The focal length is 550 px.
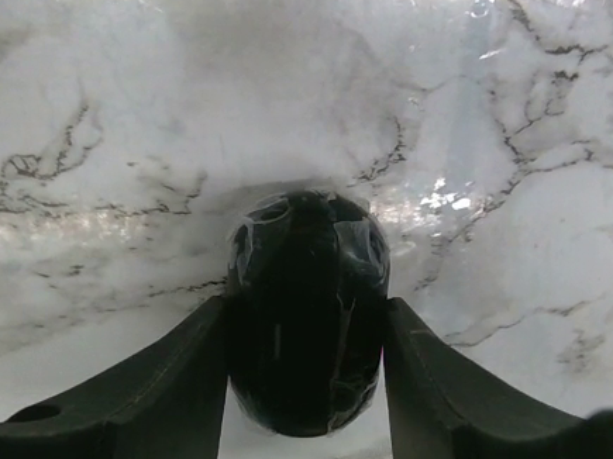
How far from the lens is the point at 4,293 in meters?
0.15

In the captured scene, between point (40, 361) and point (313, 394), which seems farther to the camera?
point (40, 361)

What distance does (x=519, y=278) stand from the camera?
6.41 inches

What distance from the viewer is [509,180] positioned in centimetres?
15.2

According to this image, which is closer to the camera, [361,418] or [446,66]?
[446,66]

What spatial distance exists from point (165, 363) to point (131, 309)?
0.193 feet

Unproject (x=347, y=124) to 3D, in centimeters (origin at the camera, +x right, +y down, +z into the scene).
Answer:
(1.1, -2.7, 14.2)

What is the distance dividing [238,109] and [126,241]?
0.04 metres

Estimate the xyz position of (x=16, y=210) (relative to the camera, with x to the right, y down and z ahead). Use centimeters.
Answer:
(-7.2, -0.5, 14.0)

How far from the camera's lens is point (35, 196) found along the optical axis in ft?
0.46

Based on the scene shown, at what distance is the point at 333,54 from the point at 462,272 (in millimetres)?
72

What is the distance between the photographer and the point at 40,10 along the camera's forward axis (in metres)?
0.13

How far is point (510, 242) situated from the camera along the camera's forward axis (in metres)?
0.16

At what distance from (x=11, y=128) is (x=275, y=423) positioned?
0.310 ft

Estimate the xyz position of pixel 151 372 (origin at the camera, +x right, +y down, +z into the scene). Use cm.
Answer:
(-2.6, 2.4, 9.4)

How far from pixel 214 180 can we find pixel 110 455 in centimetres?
8.5

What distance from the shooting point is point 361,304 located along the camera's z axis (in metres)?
0.13

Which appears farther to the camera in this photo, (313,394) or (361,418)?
(361,418)

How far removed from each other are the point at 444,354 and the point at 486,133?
72 mm

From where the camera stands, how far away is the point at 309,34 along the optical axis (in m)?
0.13

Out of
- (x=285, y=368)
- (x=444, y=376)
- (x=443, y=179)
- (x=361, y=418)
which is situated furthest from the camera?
(x=361, y=418)

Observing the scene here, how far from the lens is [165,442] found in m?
0.09

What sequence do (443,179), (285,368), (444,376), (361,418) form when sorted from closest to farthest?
(444,376), (285,368), (443,179), (361,418)
